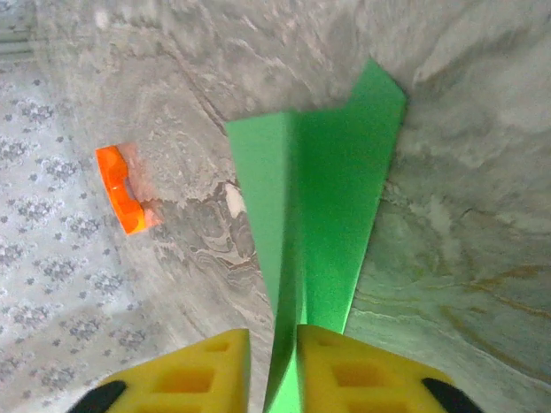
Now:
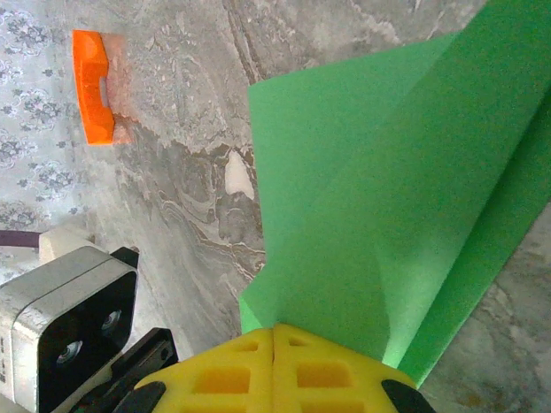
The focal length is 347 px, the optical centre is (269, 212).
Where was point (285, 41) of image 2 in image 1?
[230, 93]
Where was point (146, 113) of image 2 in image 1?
[163, 189]
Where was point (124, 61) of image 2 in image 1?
[137, 157]
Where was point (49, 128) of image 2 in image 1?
[93, 241]
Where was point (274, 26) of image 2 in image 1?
[221, 87]
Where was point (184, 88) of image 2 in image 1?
[183, 156]
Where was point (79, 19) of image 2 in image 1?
[98, 142]
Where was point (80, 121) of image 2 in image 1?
[117, 224]
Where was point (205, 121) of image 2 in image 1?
[202, 172]
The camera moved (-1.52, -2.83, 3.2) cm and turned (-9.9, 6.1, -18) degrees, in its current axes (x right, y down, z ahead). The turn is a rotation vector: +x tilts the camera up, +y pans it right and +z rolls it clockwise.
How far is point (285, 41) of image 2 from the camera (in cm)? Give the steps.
Same point in image 1: (230, 93)
Lens distortion: small
Corrected for the turn = (230, 93) rotated by (9.9, -6.1, 18) degrees = (240, 7)
Parallax in x = 240 − 285 = -45 px
Pixels from centre = 240 − 269 = -29 px
Depth = (focal length × move right − pixels from centre × move ahead) ÷ parallax = (347 × (-1.52) − (-29) × 3.2) ÷ (-45) = (-527.44 − (-92.8)) ÷ (-45) = -434.64 ÷ (-45) = 9.7 cm
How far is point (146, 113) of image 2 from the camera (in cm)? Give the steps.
Same point in image 1: (163, 189)
Lens distortion: small
Corrected for the turn = (163, 189) rotated by (9.9, -6.1, 18) degrees = (140, 86)
Parallax in y = 86 − 113 = -27 px
Pixels from centre = 86 − 212 = -126 px
Depth = (focal length × move down − pixels from centre × move ahead) ÷ parallax = (347 × (-2.83) − (-126) × 3.2) ÷ (-27) = (-982.01 − (-403.2)) ÷ (-27) = -578.81 ÷ (-27) = 21.4 cm
